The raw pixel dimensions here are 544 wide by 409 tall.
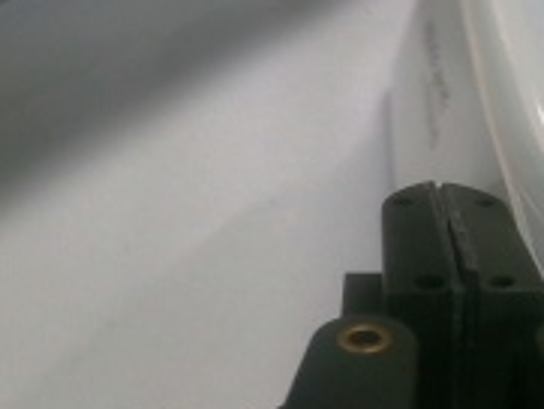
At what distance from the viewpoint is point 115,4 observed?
0.567ft

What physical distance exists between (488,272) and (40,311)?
3.27 inches

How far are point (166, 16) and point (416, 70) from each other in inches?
2.55

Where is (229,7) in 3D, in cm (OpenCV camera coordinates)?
(-1.0, -5.1, 18.0)

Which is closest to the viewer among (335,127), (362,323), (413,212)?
(362,323)

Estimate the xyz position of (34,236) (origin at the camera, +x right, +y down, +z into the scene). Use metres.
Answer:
(-0.044, 0.006, 0.135)

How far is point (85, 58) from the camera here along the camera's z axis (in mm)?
162

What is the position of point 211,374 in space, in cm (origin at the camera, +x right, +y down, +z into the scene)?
(-1.1, 3.2, 12.4)

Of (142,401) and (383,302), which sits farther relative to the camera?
(142,401)

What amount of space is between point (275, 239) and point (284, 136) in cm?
2.9

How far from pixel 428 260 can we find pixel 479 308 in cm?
1.3

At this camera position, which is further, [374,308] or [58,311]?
[58,311]

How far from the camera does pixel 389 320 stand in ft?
0.257

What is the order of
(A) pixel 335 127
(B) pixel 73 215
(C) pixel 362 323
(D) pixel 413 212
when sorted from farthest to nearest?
(A) pixel 335 127 > (B) pixel 73 215 > (D) pixel 413 212 > (C) pixel 362 323

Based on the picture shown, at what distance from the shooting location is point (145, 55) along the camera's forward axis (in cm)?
16.6

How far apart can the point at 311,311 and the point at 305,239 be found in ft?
0.056

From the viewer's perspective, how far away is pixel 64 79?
0.517ft

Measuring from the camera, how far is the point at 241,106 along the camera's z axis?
0.162 m

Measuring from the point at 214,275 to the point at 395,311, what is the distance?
0.060 metres

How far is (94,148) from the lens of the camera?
14.9 cm

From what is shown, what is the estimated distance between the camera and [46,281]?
0.131 metres

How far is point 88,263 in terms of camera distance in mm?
134

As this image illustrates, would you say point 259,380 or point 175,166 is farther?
point 175,166
